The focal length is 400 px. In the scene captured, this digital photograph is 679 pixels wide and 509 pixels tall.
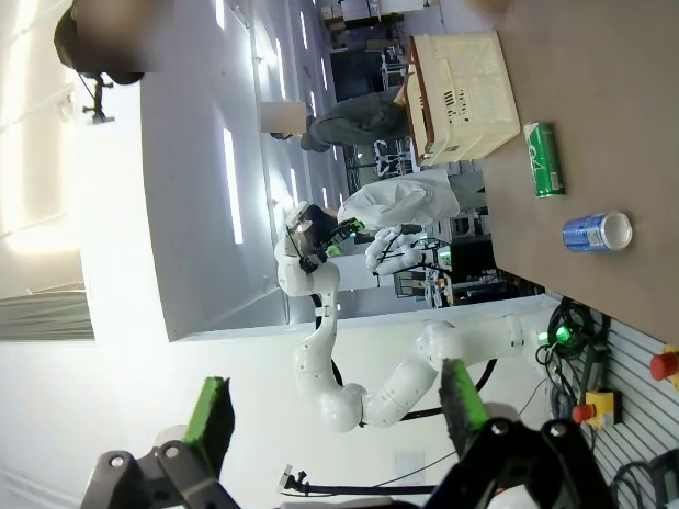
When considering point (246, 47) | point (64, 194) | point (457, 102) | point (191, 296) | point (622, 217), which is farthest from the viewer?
point (246, 47)

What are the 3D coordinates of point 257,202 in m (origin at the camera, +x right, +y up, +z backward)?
(-0.770, 0.490, -3.621)

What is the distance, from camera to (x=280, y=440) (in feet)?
6.609

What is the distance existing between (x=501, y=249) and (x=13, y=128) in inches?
162.57

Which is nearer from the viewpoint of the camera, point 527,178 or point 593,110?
point 593,110

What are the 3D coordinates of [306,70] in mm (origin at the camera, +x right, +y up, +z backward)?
(-466, 2602, -5166)

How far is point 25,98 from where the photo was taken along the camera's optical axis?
2.662 m

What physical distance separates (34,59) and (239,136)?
7.519 ft

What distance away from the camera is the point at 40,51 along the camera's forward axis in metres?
2.600

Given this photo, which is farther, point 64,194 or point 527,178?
point 64,194

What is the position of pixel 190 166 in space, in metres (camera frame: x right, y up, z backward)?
(-1.015, 0.605, -2.515)

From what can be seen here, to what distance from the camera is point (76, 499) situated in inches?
89.76

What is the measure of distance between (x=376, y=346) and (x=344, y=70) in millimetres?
5584

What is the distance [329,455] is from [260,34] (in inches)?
158.84

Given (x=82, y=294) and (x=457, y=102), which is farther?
(x=82, y=294)

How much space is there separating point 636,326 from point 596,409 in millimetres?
355

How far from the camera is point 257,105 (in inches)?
149.80

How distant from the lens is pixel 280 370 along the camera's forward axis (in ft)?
6.484

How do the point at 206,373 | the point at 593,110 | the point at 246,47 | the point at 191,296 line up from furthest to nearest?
1. the point at 246,47
2. the point at 191,296
3. the point at 206,373
4. the point at 593,110

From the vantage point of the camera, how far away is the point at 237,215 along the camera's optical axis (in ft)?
10.469

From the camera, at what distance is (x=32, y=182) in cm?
280.3

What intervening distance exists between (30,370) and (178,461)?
3314mm

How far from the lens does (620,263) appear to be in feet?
1.479
